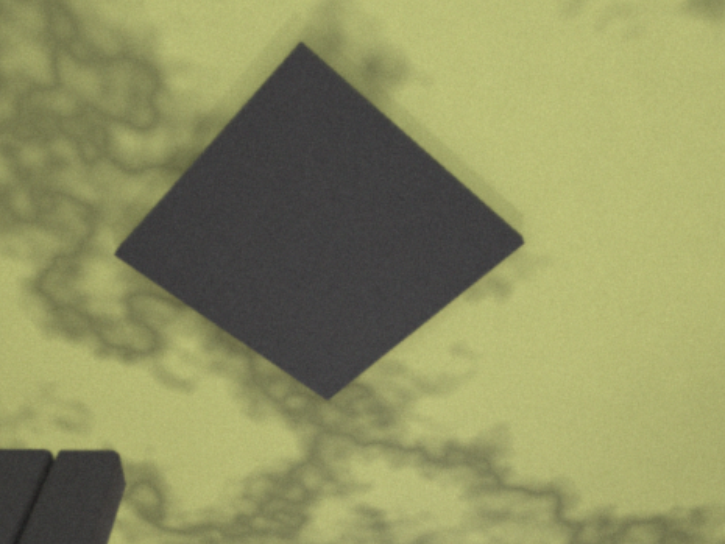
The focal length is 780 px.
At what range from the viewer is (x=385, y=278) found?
0.206m

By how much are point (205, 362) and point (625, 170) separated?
4.96 inches

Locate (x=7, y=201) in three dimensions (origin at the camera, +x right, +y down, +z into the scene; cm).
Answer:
(-9.2, -1.8, 19.7)

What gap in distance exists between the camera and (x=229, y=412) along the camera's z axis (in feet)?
0.783

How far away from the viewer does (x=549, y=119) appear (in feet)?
0.608

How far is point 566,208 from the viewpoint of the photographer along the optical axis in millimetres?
199

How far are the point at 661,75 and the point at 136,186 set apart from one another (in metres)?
0.127

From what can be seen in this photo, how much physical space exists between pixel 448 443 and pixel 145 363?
96 mm

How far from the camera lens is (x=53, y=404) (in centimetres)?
23.7

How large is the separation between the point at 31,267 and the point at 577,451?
171mm

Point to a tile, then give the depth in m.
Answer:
(317, 229), 0.198 m

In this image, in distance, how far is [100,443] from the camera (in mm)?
247

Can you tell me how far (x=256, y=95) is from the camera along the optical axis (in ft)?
0.583

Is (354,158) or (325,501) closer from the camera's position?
(354,158)

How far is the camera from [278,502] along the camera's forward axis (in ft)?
0.860

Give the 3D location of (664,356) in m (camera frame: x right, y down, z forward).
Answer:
(0.085, 0.024, 0.226)
